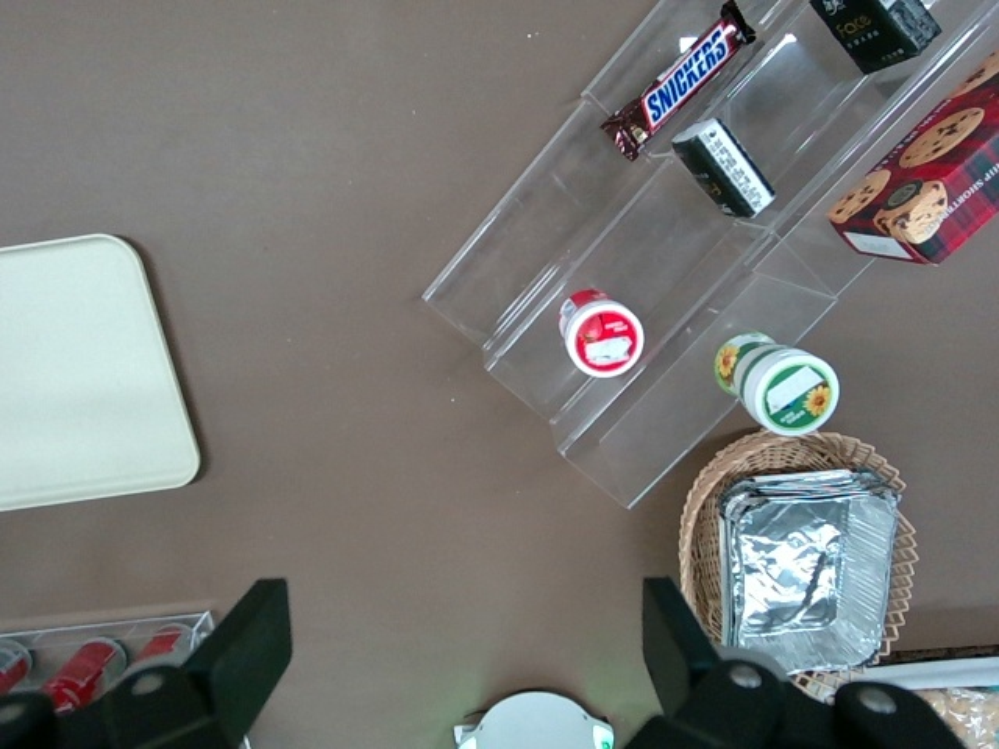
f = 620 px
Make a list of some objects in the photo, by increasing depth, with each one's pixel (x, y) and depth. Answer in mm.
- white green plastic container: [789, 390], 381 mm
- white red plastic container: [603, 337], 391 mm
- chocolate candy bar: [707, 149], 402 mm
- chocolate candy bar: [636, 122], 468 mm
- clear plastic bin: [578, 183], 567 mm
- clear plastic display rack: [583, 214], 578 mm
- clear plastic bin: [626, 447], 578 mm
- clear plastic bin: [671, 245], 591 mm
- silver foil package: [806, 559], 613 mm
- wicker basket: [760, 453], 633 mm

